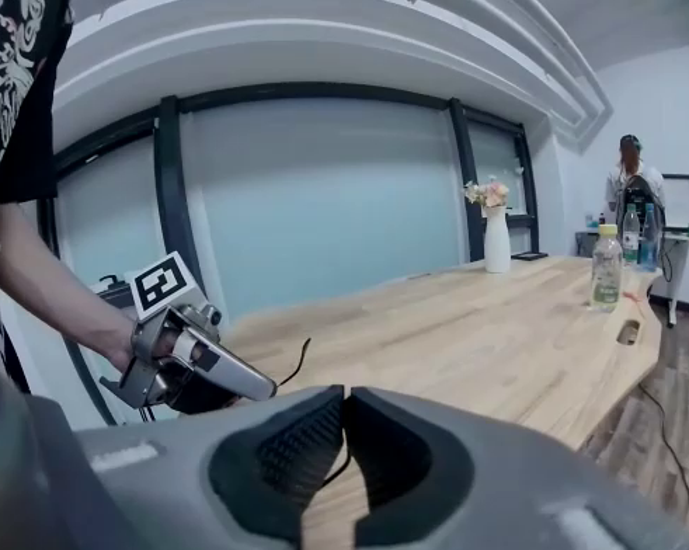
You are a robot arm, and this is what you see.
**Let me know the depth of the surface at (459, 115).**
114.3 centimetres

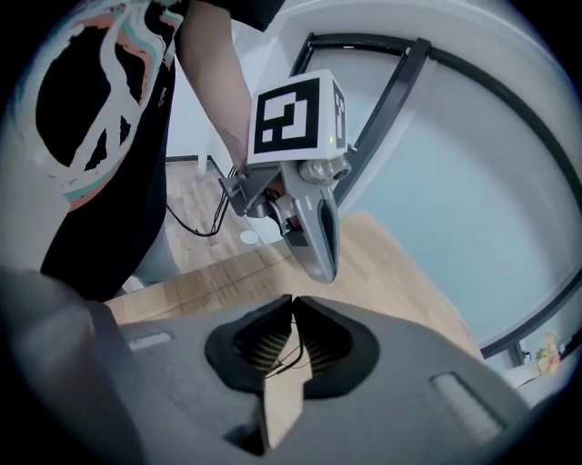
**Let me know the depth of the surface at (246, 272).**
17.7 centimetres

